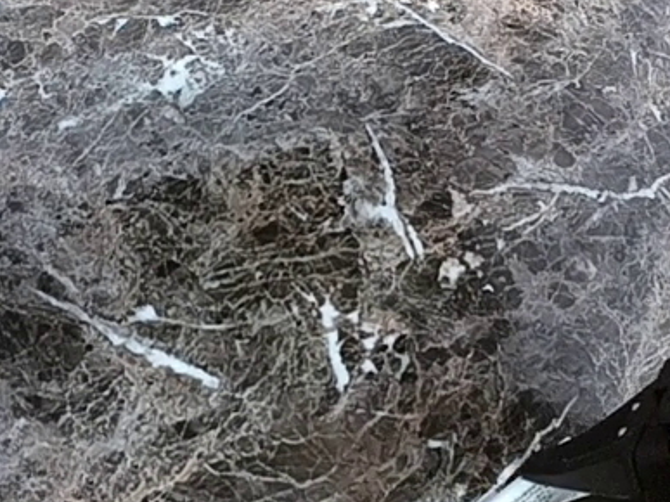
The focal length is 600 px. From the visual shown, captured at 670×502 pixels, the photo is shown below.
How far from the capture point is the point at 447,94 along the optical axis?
31.5 cm

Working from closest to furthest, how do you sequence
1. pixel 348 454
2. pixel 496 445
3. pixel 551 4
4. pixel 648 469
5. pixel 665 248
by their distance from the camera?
pixel 648 469
pixel 348 454
pixel 496 445
pixel 665 248
pixel 551 4

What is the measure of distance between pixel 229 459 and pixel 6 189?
150 millimetres

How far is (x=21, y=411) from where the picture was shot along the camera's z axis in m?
0.209

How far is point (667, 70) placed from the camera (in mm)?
397

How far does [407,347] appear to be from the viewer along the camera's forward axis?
0.269 m

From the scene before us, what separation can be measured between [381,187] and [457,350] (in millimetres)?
86

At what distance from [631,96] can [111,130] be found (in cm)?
33.4

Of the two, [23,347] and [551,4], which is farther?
[551,4]

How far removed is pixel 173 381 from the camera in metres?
0.233

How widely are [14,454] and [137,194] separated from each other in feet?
0.400

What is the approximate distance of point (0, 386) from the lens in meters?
0.209

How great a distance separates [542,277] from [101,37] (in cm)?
25.6

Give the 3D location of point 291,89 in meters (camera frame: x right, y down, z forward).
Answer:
(-0.021, -0.079, 0.284)

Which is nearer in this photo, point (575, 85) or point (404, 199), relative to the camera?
point (404, 199)

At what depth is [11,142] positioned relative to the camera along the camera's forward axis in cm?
23.4

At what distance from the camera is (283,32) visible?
0.958 ft

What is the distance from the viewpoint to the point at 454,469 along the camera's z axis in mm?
261

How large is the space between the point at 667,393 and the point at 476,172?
0.506ft

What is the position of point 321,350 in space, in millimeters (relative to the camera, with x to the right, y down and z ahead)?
(-6, 43, 256)

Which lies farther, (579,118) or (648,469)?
(579,118)

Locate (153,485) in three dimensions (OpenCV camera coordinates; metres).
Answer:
(-0.072, 0.095, 0.219)

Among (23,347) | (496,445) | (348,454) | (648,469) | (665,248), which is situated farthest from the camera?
(665,248)
